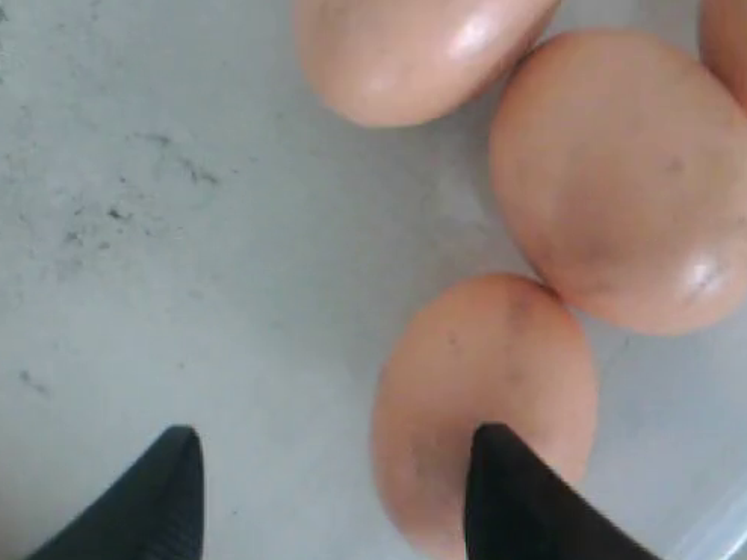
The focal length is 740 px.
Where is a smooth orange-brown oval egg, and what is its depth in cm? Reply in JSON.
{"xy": [406, 32], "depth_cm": 12.0}
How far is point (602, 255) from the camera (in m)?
0.12
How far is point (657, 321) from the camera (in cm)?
12.6
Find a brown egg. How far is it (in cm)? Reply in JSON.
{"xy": [631, 174], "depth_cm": 11.8}
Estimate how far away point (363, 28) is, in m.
0.12
